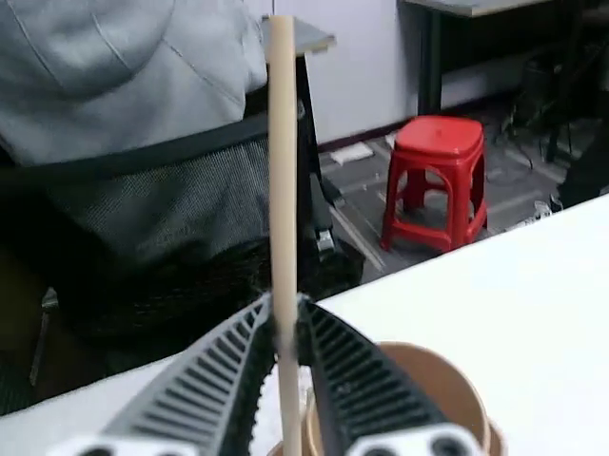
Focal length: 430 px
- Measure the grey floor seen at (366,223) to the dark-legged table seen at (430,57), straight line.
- 0.92 m
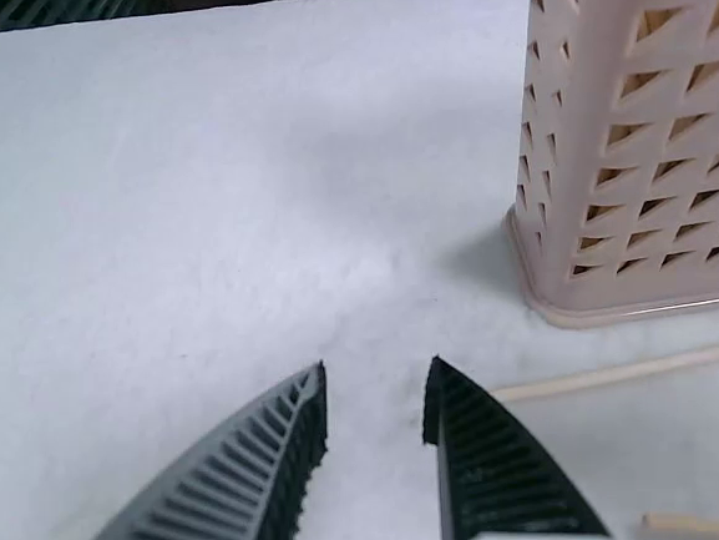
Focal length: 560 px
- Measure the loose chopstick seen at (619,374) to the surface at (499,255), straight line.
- 0.07 m
